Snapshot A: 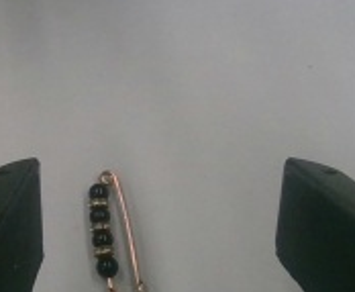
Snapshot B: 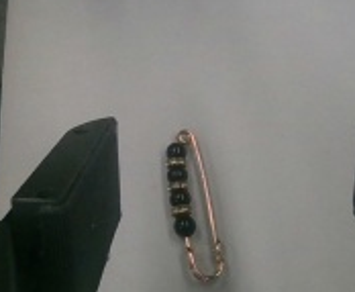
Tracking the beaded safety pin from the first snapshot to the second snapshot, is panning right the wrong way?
no
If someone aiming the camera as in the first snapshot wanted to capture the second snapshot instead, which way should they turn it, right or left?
left
